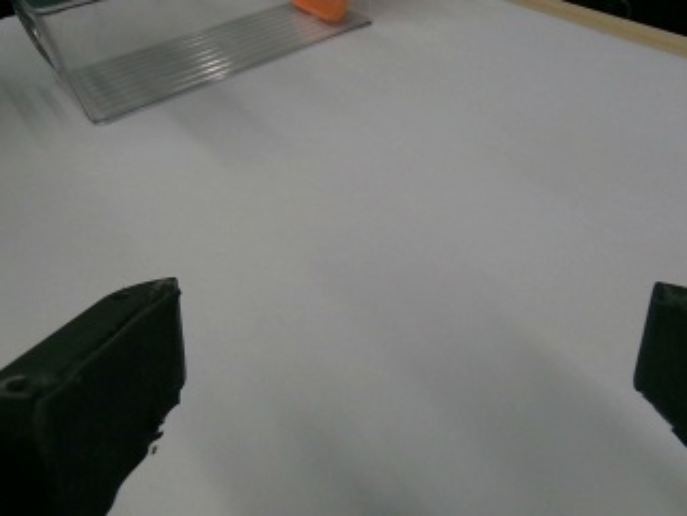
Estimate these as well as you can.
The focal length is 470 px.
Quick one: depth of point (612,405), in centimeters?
About 17 cm.

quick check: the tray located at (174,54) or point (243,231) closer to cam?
Point (243,231).

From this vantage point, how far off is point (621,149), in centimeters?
About 27 cm.

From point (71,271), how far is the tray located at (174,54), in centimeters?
About 23 cm.

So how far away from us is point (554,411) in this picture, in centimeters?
About 17 cm.

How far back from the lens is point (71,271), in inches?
About 9 in.

